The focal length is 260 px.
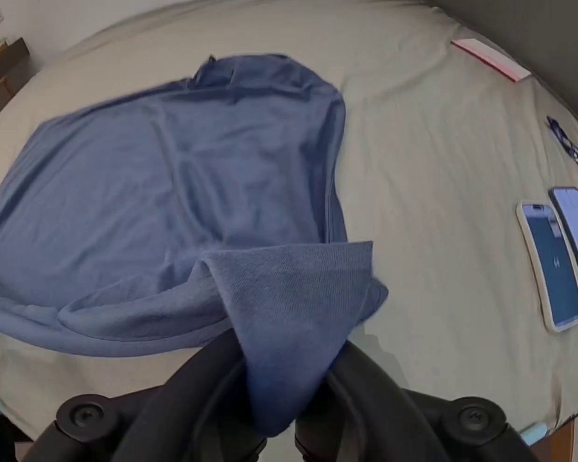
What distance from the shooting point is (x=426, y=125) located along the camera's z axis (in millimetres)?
317

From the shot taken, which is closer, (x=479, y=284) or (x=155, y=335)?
(x=155, y=335)

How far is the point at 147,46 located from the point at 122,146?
517mm

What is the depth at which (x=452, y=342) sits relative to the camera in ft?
0.621

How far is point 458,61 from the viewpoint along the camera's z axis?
43.2 cm

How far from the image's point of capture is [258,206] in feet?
0.860

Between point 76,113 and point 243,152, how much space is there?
0.447 meters

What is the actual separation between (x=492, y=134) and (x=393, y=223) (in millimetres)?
252

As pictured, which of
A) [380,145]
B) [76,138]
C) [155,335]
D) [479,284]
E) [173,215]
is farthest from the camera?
[76,138]

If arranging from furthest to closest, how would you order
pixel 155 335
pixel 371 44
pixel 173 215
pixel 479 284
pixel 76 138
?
pixel 371 44
pixel 76 138
pixel 173 215
pixel 479 284
pixel 155 335

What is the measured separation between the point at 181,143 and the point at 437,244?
0.324 meters

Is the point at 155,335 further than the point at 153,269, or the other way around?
the point at 153,269

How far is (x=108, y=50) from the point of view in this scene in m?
0.652

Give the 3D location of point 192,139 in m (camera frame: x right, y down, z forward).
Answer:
(-0.129, -0.119, 0.320)

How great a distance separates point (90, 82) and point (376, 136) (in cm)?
74.2

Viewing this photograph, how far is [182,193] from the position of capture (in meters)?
0.277

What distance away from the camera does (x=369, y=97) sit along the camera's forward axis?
35.2 centimetres

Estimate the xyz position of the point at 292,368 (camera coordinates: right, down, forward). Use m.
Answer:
(0.001, 0.046, 0.081)

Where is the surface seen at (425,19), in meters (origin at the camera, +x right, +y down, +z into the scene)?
(0.463, -0.679, 0.602)

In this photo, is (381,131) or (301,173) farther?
(381,131)

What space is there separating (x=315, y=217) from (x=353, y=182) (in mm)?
62

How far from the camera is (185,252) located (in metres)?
0.240

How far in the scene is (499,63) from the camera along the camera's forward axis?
44.2 cm
